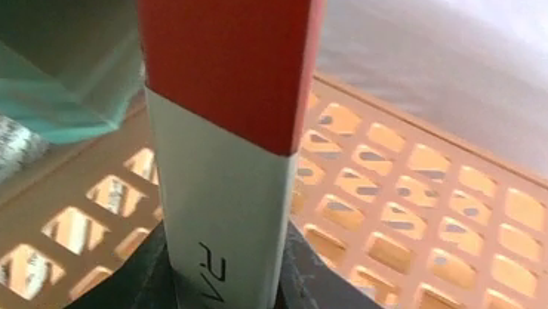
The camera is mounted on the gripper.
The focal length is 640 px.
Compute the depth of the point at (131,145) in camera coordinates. 21.6 centimetres
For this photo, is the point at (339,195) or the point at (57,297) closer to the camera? The point at (57,297)
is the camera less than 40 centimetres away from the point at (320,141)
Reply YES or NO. YES
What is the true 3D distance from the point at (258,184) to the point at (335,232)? 14.0 centimetres
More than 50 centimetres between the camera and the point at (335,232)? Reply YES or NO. NO
